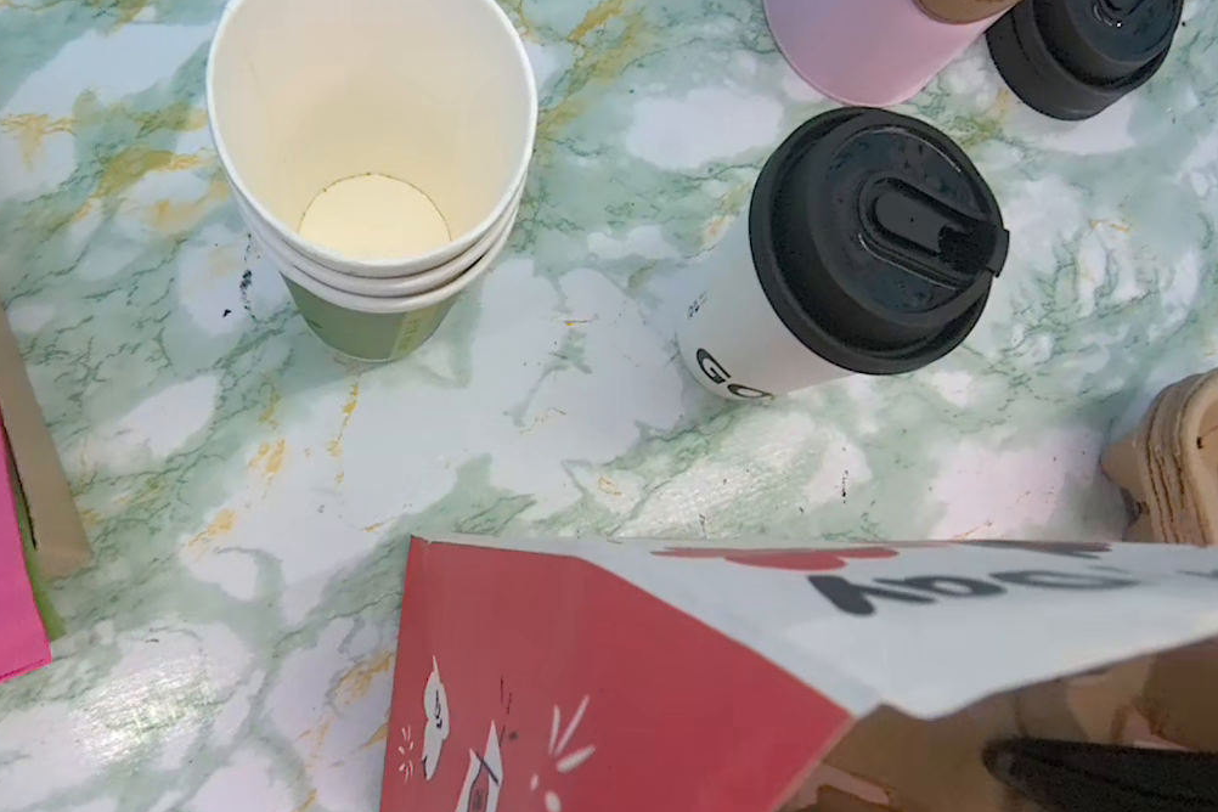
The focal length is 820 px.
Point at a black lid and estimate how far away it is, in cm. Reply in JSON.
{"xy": [878, 221], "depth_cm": 26.8}
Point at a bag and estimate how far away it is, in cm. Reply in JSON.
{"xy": [692, 732], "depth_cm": 6.8}
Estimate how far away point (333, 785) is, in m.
0.330
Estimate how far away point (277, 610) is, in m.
0.335
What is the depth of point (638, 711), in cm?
7.6
